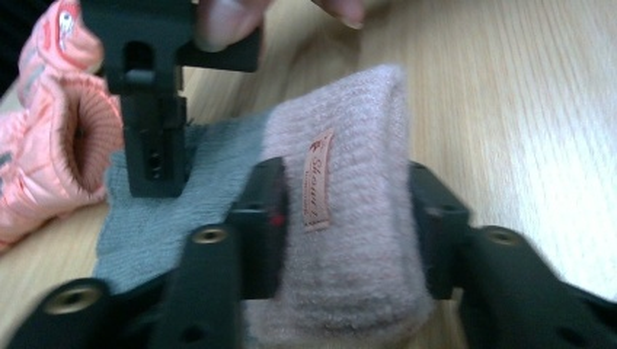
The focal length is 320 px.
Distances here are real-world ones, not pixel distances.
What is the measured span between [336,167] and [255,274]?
3.7 centimetres

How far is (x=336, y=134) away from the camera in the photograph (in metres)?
0.10

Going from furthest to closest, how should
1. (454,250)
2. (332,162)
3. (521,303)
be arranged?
1. (332,162)
2. (454,250)
3. (521,303)

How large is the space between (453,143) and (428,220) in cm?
5.5

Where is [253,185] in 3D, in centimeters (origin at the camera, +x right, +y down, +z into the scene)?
(-1.4, 0.3, 8.6)

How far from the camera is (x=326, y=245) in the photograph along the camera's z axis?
84mm

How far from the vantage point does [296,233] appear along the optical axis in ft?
0.30

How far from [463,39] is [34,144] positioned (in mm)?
224

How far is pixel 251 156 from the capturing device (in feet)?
0.45

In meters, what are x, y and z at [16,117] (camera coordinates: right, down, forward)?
(-0.197, -0.039, 0.212)

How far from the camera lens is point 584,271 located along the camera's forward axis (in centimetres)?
8.4

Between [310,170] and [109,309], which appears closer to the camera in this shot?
[109,309]

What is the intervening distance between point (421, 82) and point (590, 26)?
0.199ft

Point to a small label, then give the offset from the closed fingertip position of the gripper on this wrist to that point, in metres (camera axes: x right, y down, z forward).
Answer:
(317, 181), offset (-0.007, -0.005, -0.019)

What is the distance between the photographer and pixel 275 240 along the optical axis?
0.264ft

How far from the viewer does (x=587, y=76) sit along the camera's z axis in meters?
0.11

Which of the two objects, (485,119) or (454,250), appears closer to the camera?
(454,250)

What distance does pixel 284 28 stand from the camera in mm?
204
